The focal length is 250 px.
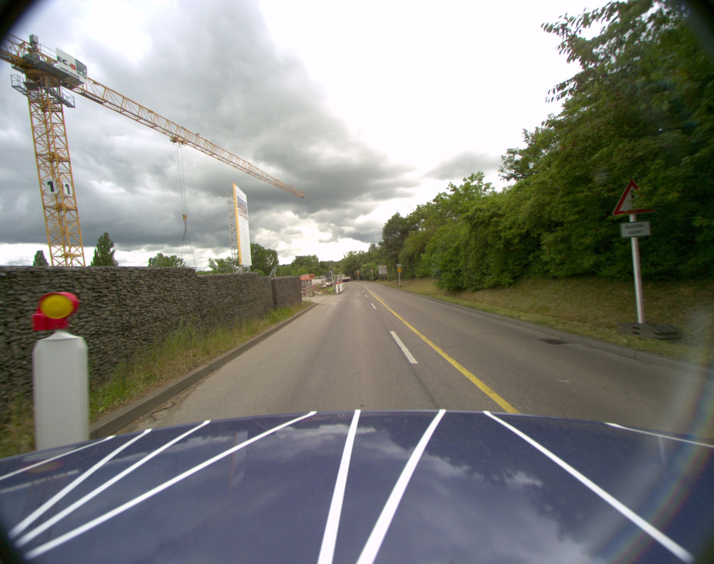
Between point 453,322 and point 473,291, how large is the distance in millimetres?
5931

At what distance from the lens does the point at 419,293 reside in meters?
20.1

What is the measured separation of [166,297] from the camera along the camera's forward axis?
5.08 m

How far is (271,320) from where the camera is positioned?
10442 mm

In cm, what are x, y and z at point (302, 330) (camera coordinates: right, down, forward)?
(-200, 164, 905)

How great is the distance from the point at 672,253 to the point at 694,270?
495mm

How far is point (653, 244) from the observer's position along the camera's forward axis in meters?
5.81

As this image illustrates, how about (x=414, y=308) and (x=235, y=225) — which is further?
(x=235, y=225)

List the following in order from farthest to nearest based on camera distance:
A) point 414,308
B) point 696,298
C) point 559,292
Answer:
point 414,308 → point 559,292 → point 696,298

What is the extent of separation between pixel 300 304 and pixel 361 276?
198ft

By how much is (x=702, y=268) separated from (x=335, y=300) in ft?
61.7

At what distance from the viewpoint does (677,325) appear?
519 centimetres

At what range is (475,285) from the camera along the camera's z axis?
13.7 m

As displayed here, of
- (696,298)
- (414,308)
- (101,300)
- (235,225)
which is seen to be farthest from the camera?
(235,225)

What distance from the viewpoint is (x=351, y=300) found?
20.2 metres

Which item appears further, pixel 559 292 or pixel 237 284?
pixel 559 292

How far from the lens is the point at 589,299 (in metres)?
7.59

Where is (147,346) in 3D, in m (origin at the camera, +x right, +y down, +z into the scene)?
(-3.79, 1.12, 4.51)

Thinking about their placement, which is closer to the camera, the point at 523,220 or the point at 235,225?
the point at 523,220

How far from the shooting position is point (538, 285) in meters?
10.3

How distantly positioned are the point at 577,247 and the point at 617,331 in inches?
86.3

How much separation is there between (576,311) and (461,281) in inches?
297

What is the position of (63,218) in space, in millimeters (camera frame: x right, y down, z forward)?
(-30870, -6949, 26218)
